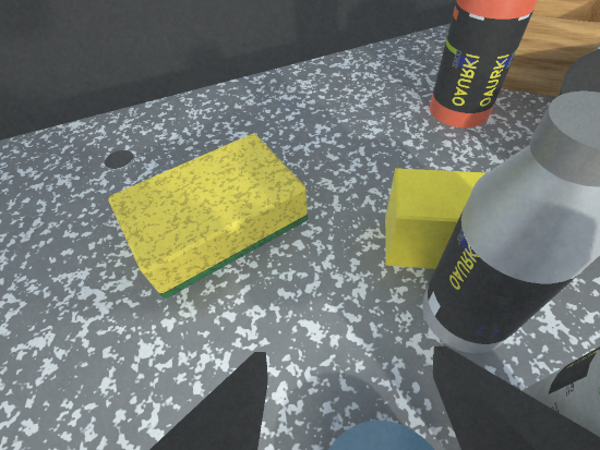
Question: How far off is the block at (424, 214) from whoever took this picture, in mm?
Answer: It's roughly 191 mm from the lens.

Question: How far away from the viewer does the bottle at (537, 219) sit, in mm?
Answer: The camera is 117 mm from the bottle at (537, 219).

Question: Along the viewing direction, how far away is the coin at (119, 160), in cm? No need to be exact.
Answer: 31 cm from the camera.

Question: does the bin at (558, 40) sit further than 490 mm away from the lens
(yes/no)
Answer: No

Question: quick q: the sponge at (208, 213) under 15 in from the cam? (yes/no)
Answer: Yes

